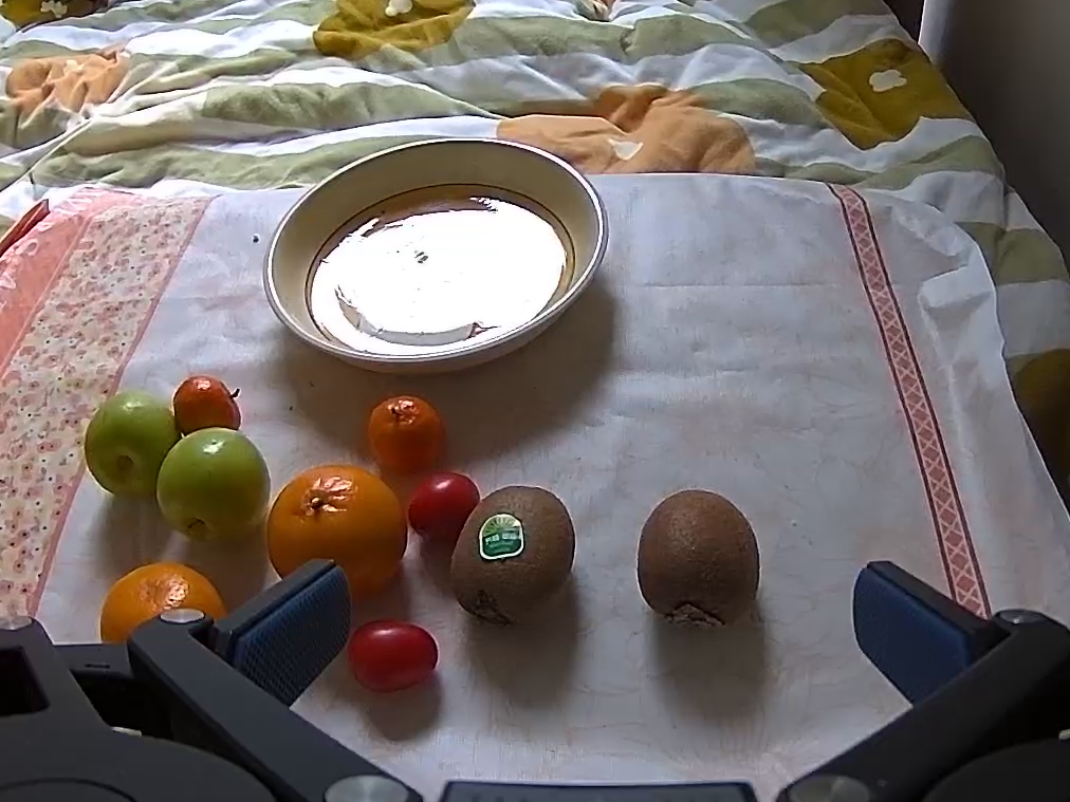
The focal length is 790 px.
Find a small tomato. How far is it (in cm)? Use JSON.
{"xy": [394, 654], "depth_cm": 29.5}
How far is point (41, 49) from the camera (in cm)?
106.1
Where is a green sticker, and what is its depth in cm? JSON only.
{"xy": [509, 544], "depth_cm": 31.0}
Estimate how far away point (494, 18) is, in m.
0.963
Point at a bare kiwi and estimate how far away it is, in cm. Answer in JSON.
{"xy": [698, 557], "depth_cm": 30.4}
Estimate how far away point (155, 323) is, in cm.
44.8
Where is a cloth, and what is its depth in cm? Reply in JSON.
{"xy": [743, 388], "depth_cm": 41.0}
